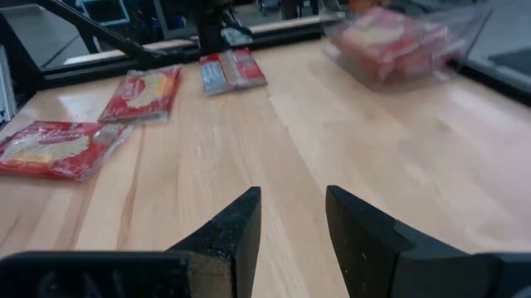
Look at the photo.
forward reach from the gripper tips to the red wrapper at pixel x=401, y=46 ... 30 cm.
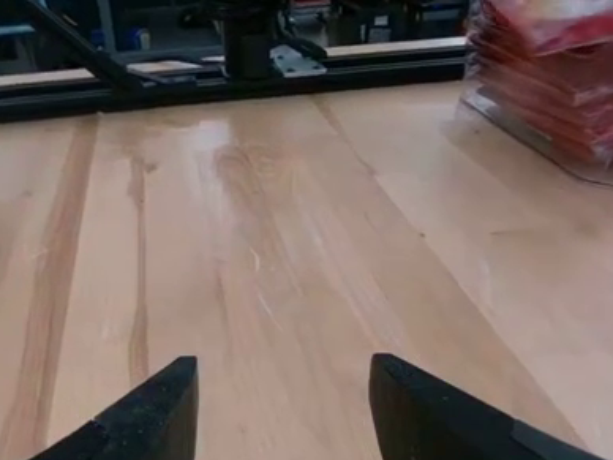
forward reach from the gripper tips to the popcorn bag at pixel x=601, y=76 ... 30 cm.
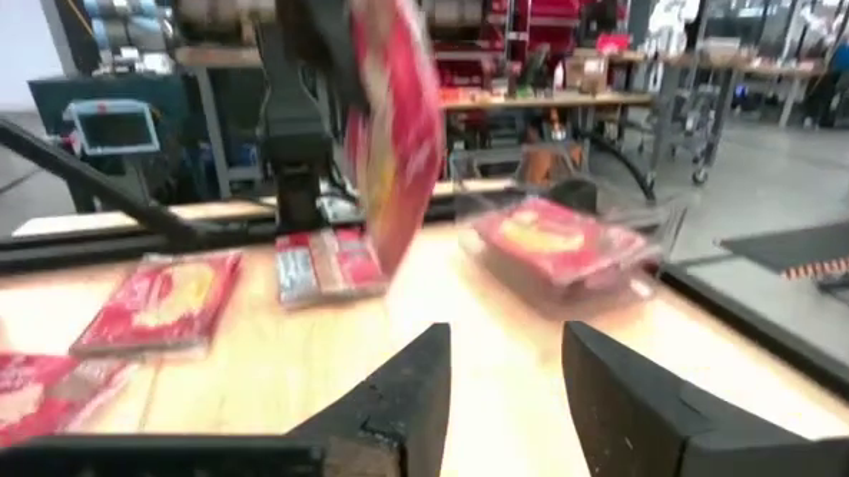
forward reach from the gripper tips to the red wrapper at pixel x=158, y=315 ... 26 cm.
